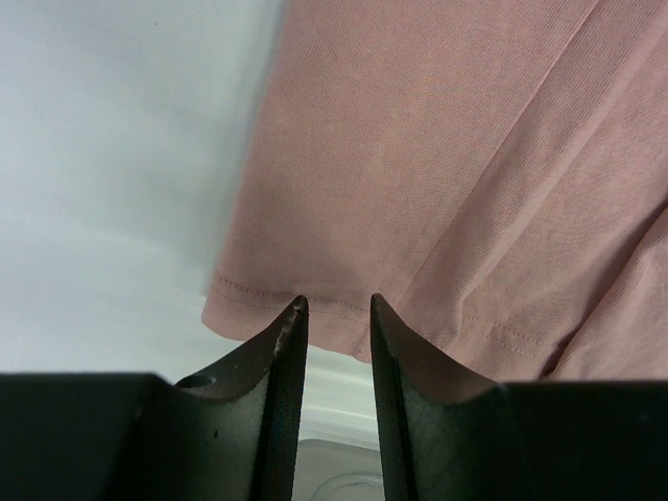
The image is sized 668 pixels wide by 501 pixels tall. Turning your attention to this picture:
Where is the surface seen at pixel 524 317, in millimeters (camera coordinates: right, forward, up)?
(76, 169, -27)

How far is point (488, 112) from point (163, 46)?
10.1 centimetres

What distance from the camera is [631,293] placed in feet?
0.51

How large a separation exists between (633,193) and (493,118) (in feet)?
0.19

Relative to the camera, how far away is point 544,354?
17.6 centimetres

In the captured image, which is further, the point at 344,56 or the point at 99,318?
the point at 99,318

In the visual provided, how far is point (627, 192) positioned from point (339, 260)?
0.10 metres

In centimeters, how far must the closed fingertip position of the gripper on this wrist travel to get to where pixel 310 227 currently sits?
2.9

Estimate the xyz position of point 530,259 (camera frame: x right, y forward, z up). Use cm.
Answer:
(7.3, 15.5, -0.3)

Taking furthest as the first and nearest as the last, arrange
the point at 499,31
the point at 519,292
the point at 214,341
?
the point at 214,341
the point at 519,292
the point at 499,31

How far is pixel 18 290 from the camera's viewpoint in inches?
6.82

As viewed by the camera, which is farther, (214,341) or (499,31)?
(214,341)

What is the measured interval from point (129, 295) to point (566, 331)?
18.4 centimetres

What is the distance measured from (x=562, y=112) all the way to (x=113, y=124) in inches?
5.68

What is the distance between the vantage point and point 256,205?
0.484 feet

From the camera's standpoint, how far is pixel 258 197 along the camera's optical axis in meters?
0.15

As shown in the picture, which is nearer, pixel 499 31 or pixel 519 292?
pixel 499 31

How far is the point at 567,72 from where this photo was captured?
0.12 m

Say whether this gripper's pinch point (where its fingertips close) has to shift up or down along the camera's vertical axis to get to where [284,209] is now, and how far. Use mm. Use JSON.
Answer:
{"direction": "up", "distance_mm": 34}

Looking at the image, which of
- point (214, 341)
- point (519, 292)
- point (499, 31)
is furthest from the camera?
point (214, 341)

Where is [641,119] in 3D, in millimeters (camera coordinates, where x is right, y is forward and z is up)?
(94, 126, 42)

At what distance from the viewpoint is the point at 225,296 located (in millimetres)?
166

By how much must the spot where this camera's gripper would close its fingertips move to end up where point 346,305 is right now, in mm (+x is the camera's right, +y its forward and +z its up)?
(4, 21, -3)

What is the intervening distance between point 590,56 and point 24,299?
0.758 ft

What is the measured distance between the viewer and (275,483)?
0.08 metres

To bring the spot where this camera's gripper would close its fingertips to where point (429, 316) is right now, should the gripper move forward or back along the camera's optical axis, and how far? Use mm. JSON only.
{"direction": "forward", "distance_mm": 22}

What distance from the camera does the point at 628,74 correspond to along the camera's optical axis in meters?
0.12
